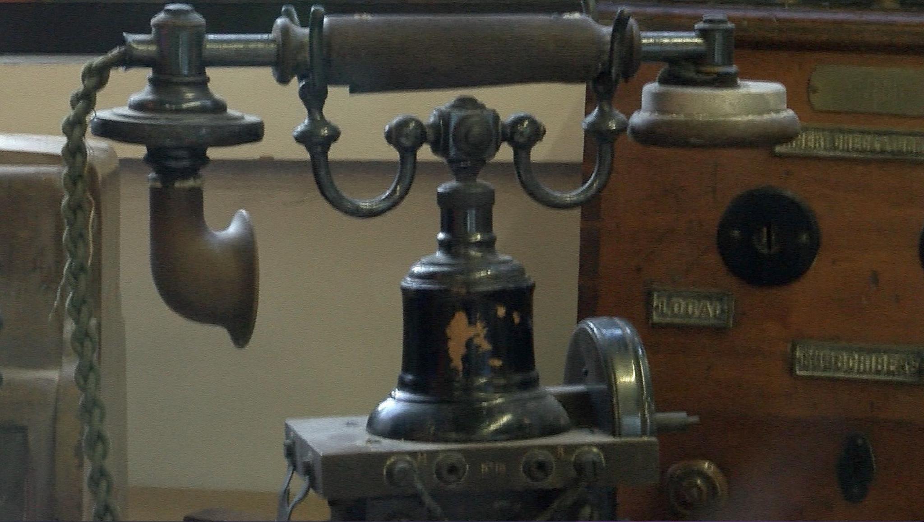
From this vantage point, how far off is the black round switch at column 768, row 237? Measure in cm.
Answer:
79.7
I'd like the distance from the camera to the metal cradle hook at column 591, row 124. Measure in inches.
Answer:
25.2
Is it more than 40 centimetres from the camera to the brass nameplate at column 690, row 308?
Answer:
Yes
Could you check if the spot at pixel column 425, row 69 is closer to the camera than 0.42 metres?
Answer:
No
